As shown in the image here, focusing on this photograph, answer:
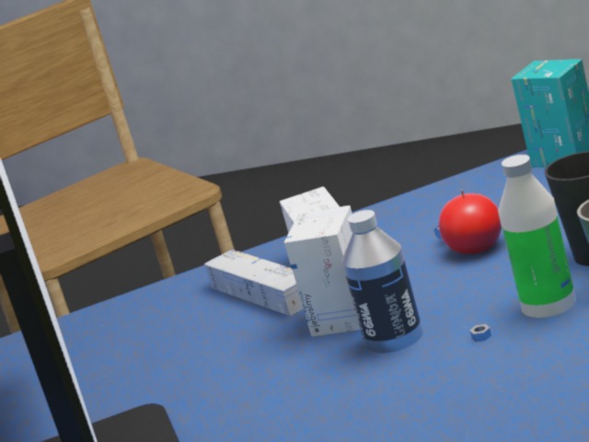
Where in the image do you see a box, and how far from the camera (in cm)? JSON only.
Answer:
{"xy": [255, 281], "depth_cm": 202.9}

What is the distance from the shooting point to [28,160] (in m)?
5.07

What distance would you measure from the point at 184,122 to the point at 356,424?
3.25 m

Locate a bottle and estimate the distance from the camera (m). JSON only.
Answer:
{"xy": [534, 242], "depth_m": 1.782}

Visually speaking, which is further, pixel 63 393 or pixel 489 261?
pixel 489 261

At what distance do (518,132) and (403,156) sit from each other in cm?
32.7

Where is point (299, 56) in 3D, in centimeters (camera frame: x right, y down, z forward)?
(1.4, -46.7, 471.9)

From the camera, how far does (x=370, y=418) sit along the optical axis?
67.34 inches

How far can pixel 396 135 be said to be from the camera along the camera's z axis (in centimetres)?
475.1

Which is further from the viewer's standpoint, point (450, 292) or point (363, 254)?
point (450, 292)

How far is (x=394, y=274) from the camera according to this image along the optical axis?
1.81m

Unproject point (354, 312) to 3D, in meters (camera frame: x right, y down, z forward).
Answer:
(0.069, 0.105, 1.899)

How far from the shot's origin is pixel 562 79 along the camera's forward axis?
7.028 ft

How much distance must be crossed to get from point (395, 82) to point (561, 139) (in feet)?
8.27

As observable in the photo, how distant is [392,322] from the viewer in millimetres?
1823

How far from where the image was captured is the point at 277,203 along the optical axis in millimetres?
4575

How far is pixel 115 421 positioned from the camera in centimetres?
183.7

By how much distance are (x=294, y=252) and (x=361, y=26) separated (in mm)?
2820

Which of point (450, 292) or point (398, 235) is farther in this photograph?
point (398, 235)
